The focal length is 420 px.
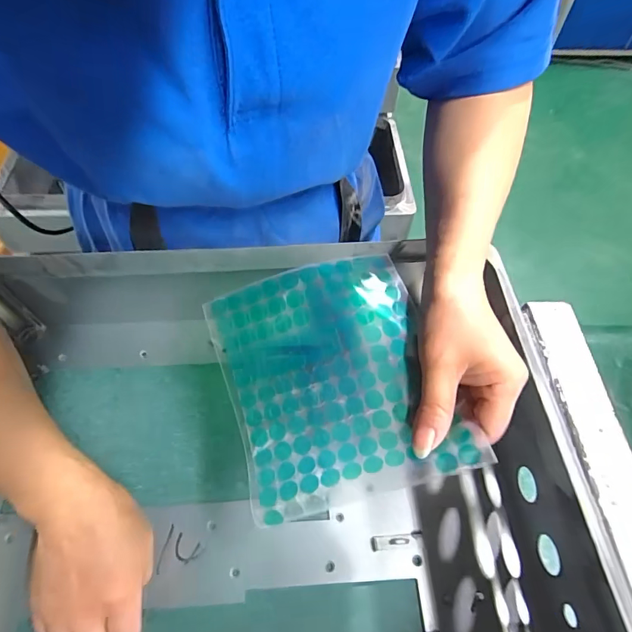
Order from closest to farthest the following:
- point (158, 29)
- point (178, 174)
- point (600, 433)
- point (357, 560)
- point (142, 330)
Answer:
point (158, 29), point (178, 174), point (357, 560), point (600, 433), point (142, 330)

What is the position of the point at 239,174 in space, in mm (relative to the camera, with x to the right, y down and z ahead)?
(-45, -83, 249)

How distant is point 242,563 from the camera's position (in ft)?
1.061

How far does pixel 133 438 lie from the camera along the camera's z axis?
1.250 ft

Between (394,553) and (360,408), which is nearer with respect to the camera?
(360,408)

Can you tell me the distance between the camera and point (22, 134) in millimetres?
230

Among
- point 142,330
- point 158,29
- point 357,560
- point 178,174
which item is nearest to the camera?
point 158,29

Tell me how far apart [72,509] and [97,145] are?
0.215 metres

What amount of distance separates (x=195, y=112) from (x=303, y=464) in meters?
0.203

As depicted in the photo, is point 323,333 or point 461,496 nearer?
point 323,333

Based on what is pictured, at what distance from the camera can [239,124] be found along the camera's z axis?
8.88 inches

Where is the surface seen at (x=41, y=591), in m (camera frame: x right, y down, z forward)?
(-0.168, 0.169, 0.256)

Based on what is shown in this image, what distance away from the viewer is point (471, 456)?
0.227 metres

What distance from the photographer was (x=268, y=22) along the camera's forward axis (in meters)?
0.192

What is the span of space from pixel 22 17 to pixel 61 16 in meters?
0.016

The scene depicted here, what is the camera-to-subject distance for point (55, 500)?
0.839ft

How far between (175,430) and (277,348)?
0.170 meters

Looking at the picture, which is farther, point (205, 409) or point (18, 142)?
point (205, 409)

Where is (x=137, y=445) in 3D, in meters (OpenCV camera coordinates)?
(-0.160, 0.117, 0.378)

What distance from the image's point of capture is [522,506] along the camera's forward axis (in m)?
0.331

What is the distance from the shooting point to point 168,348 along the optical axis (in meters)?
0.426

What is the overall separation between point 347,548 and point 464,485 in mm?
112

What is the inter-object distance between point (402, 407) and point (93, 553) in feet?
0.690
